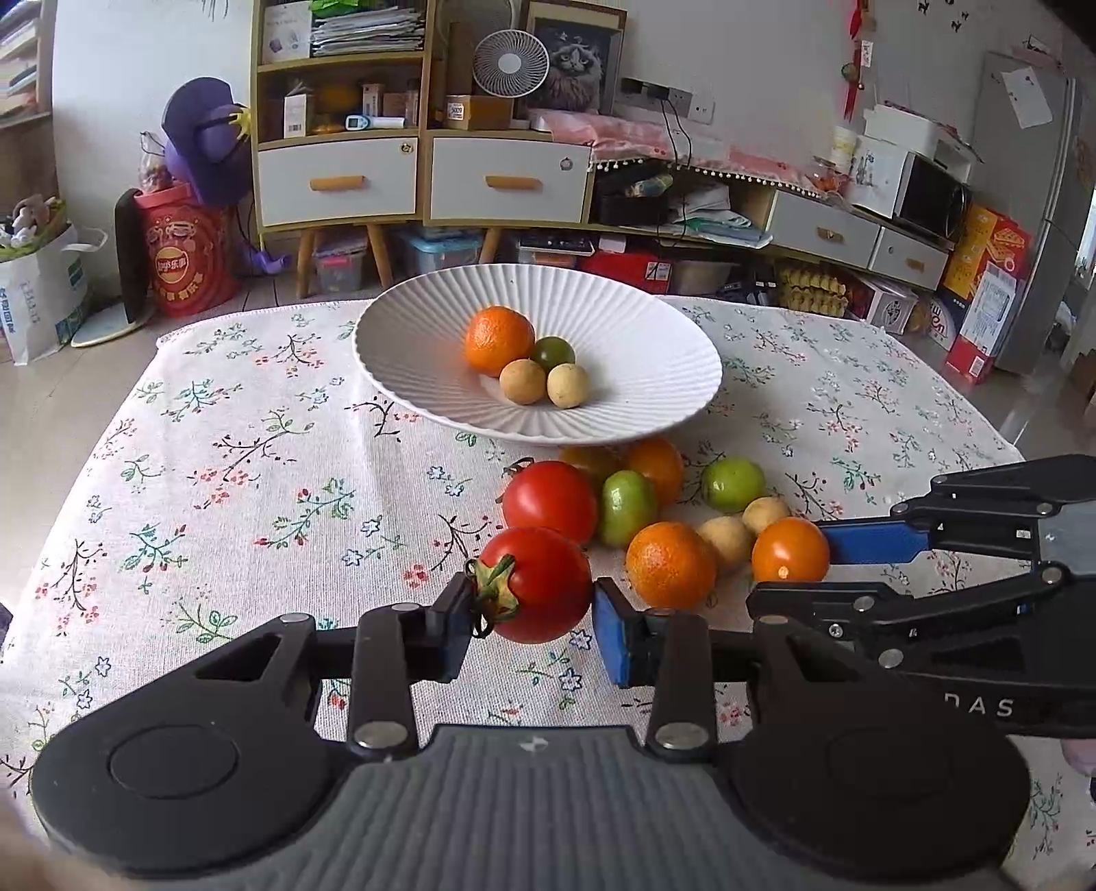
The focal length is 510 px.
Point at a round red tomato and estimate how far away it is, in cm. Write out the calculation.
Location: (534, 574)
Endpoints: (532, 529), (535, 643)
Span in the image = sqrt((535 - 532)^2 + (643 - 529)^2) = 114 px
Physical span ≈ 3.4 cm
Depth = focal length * physical span / span in the image = 510 * 3.4 / 114 = 15.2 cm
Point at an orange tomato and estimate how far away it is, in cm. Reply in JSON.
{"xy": [793, 549], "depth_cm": 15.6}
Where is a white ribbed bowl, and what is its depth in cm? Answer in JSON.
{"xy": [652, 366], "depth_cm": 29.0}
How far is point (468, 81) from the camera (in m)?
0.906
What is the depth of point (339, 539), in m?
0.205
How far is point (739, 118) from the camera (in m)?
1.168
